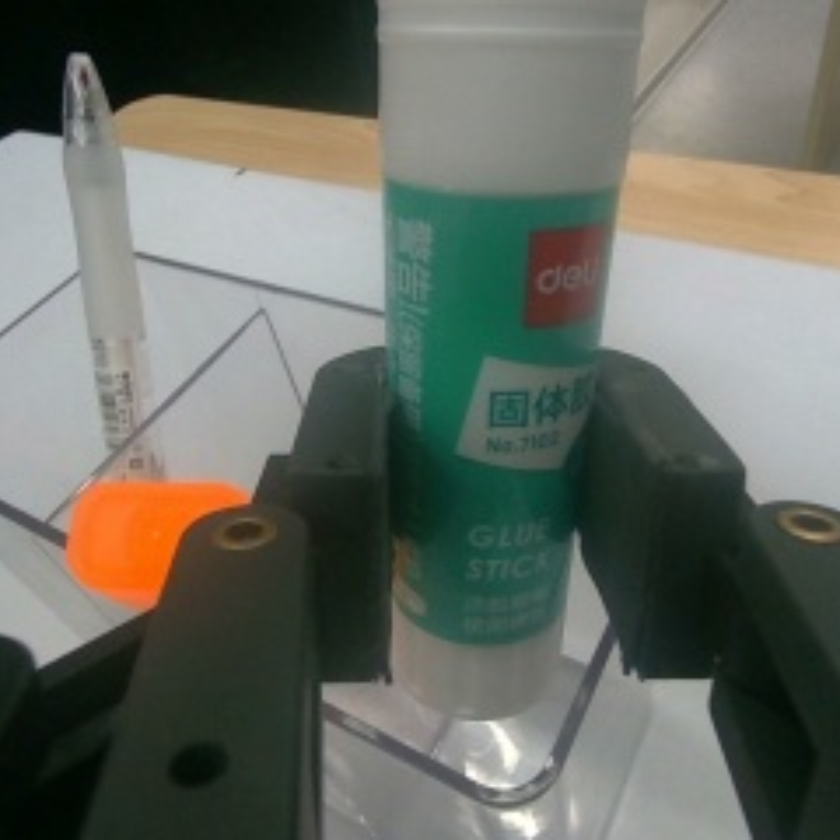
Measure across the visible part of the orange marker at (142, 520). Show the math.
True size ~ 1.8 cm
Endpoints: (84, 585), (181, 479)
Size in pixels = sqrt((181 - 84)**2 + (585 - 479)**2) = 144 px
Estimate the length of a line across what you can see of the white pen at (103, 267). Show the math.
True size ~ 1.2 cm
Endpoints: (77, 271), (136, 263)
Size in pixels = sqrt((136 - 77)**2 + (271 - 263)**2) = 60 px
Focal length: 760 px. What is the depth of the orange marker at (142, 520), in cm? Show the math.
Depth = focal length * true size / size in pixels = 760 * 1.8 / 144 = 9.5 cm
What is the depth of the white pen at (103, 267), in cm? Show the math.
Depth = focal length * true size / size in pixels = 760 * 1.2 / 60 = 15.2 cm
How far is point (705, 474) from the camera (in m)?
0.077
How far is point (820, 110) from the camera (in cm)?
138.0
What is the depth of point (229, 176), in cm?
40.8
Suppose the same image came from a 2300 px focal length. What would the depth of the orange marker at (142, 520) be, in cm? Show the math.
Depth = focal length * true size / size in pixels = 2300 * 1.8 / 144 = 28.8 cm
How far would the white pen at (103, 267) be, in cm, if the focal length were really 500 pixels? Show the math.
Depth = focal length * true size / size in pixels = 500 * 1.2 / 60 = 10.0 cm
